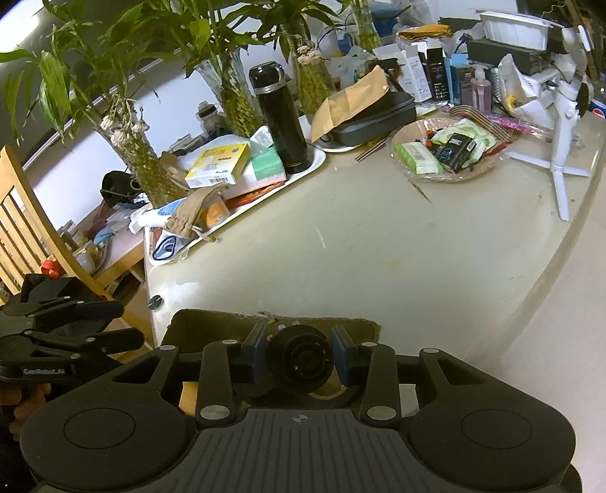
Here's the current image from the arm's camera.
<question>From this vantage point, how far off is the small black lens-like cylinder at pixel column 299, row 360? Tell me briefly.</question>
<answer>124 millimeters or so.</answer>
<question>Tell me the distance between the camera and the spot at column 465, row 338. Tell me briefly.</question>
<answer>Around 266 millimeters.</answer>
<question>Tell me how far it is between the small black lens-like cylinder at pixel column 299, row 360 and the spot at column 304, row 445. Tell me briefly.</question>
<answer>Roughly 77 millimeters.</answer>
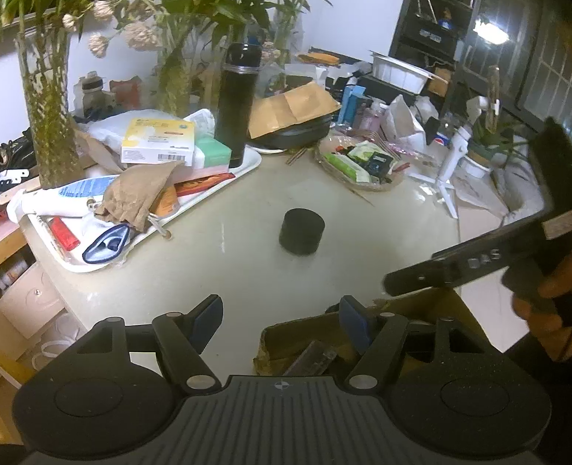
<question>From this vantage point, how far off is the black round container at pixel column 302, row 231? Tell me briefly.</question>
<answer>355 millimeters or so.</answer>
<question>Tell me the distance between the camera and the spot at column 107, row 44. Tell me briefly.</question>
<answer>Around 166 millimeters.</answer>
<question>Tell me how far it is between the black round container at pixel column 302, row 231 and the tall black flask at pixel column 237, row 102. Tell me briefly.</question>
<answer>Roughly 262 millimeters.</answer>
